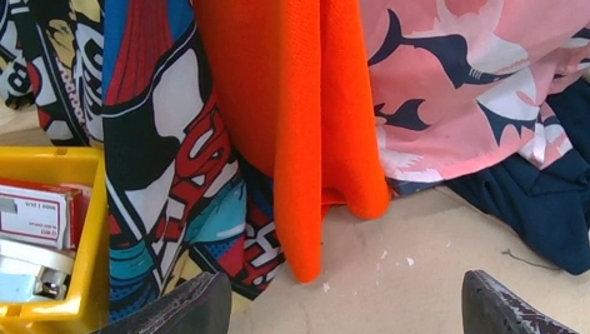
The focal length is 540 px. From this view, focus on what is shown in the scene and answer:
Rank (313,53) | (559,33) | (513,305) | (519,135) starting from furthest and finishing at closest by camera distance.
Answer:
(519,135) → (559,33) → (313,53) → (513,305)

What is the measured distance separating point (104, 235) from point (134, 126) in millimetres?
150

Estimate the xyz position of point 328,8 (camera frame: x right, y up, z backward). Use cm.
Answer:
(1.6, 7.2, -24.7)

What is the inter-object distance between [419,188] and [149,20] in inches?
11.13

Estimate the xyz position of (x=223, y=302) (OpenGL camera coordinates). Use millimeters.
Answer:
(-19, -36, -145)

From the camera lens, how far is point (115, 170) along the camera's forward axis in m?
0.229

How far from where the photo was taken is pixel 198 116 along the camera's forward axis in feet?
0.879

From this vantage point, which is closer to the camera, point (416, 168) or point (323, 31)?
point (323, 31)

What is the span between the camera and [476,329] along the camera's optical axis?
0.122 meters

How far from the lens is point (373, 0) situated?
392mm

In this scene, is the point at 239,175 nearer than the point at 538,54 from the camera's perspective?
No

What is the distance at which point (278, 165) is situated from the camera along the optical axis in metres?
0.315

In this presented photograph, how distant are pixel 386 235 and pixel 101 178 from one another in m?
0.215

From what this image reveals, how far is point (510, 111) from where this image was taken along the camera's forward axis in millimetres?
403

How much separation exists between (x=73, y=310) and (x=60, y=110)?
0.542ft

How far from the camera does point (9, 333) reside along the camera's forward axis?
32.2 centimetres

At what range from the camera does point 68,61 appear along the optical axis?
33.6 cm

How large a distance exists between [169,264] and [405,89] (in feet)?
0.626

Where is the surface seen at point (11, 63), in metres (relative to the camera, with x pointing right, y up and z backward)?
(-0.222, 0.082, -0.465)

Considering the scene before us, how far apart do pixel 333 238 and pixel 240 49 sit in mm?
199

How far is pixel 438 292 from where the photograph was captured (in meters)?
0.405

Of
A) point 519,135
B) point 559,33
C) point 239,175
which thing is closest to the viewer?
point 559,33
